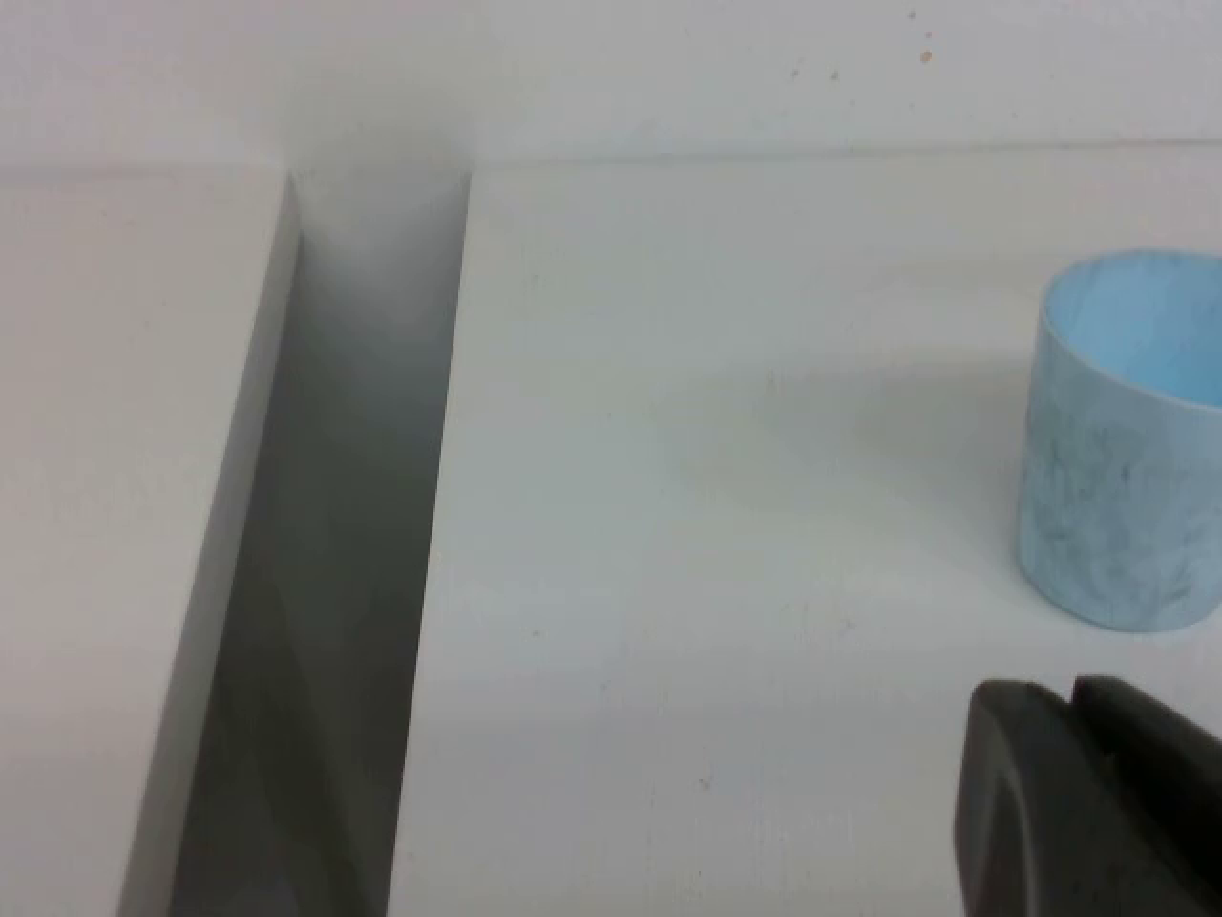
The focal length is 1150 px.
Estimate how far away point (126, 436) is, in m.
0.423
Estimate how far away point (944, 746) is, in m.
0.314
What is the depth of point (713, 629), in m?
0.347
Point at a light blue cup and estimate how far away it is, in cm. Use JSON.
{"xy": [1131, 446], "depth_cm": 29.7}
